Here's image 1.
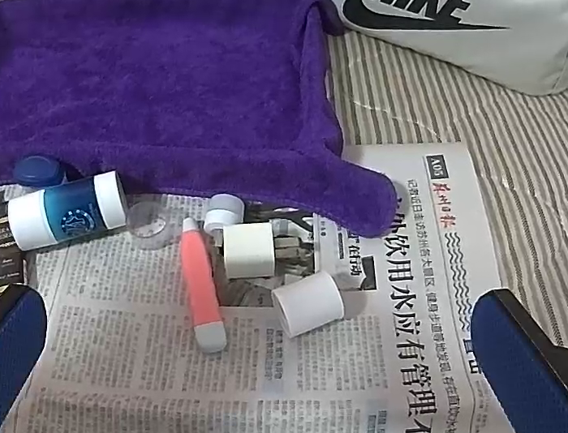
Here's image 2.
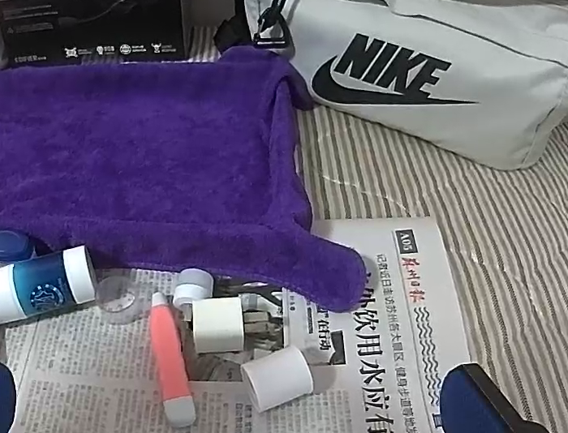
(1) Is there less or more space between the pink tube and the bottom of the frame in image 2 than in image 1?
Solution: Less
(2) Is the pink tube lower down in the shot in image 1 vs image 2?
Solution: No
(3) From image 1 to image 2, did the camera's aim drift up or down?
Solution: Up
